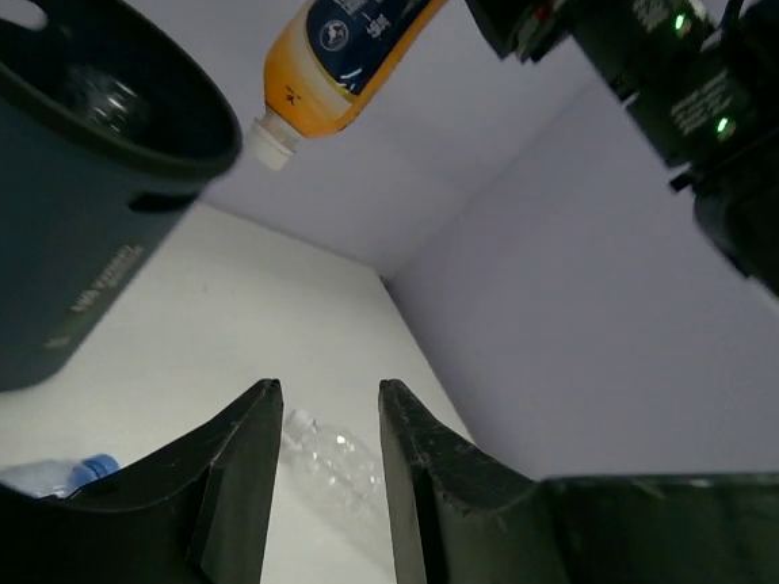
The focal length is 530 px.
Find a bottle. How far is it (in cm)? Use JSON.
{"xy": [340, 48], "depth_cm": 30.4}
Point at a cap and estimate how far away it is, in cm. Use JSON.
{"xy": [271, 138], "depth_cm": 33.3}
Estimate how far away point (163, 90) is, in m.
0.40
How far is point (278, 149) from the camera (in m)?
0.34
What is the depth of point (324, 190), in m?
0.88
